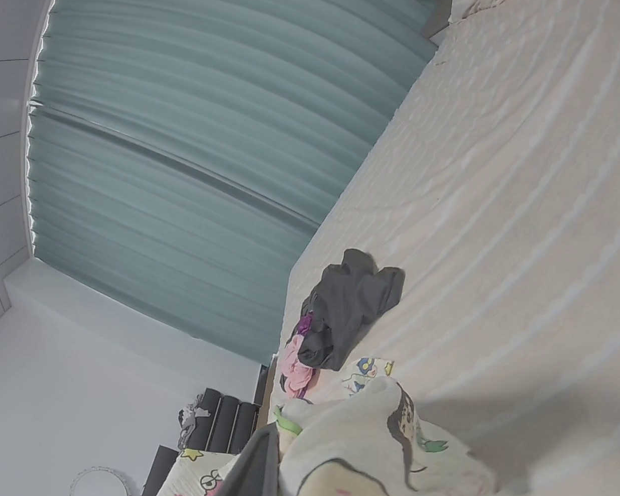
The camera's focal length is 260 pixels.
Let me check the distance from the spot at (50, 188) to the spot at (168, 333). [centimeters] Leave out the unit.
173.1
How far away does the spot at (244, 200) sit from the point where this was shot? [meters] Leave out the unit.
1.689
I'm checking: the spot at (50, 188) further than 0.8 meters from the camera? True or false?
True.
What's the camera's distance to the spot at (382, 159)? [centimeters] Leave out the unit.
104.0
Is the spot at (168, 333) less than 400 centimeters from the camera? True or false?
True.
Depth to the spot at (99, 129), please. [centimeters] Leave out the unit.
141.4
